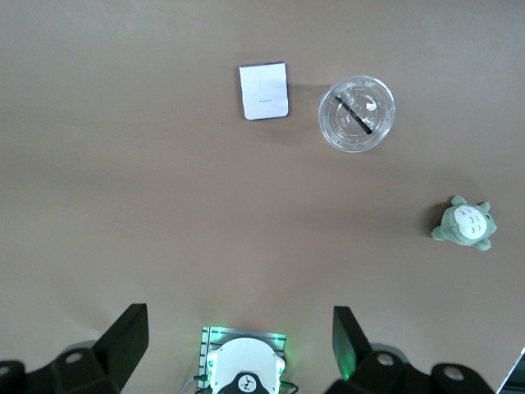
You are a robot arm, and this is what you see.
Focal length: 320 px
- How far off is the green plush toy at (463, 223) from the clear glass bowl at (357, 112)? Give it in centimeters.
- around 32.0 cm
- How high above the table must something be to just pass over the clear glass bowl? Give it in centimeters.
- around 17.7 cm
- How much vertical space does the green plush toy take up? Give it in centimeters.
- around 7.0 cm
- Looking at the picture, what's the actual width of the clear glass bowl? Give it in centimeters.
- around 9.8 cm
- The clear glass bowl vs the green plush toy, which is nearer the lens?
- the clear glass bowl
